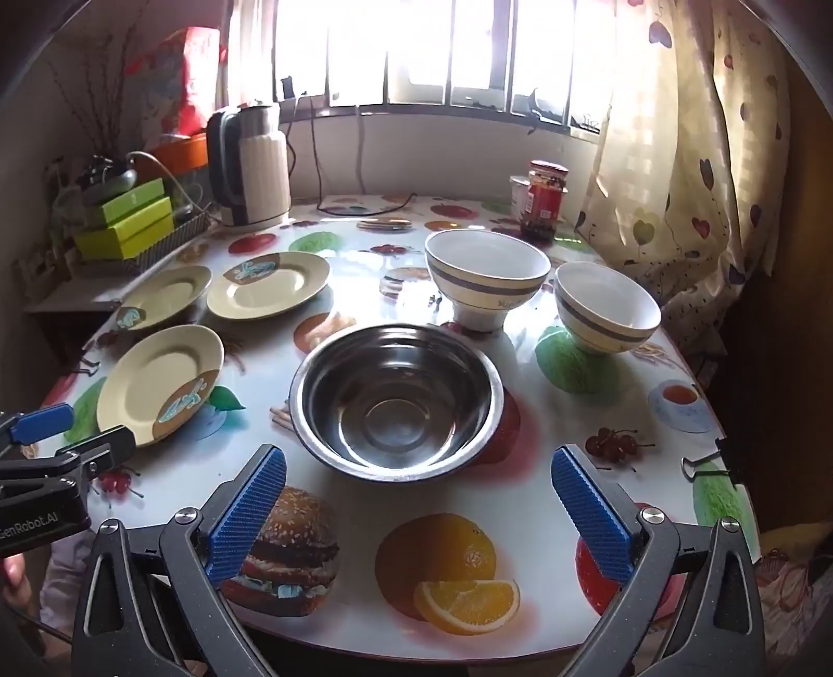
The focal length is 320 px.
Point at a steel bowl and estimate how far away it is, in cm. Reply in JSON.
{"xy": [386, 403], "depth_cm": 22.6}
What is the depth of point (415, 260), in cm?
40.6
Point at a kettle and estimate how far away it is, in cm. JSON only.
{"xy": [247, 144], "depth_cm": 39.9}
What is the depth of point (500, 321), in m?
0.29
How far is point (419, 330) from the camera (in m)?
0.23
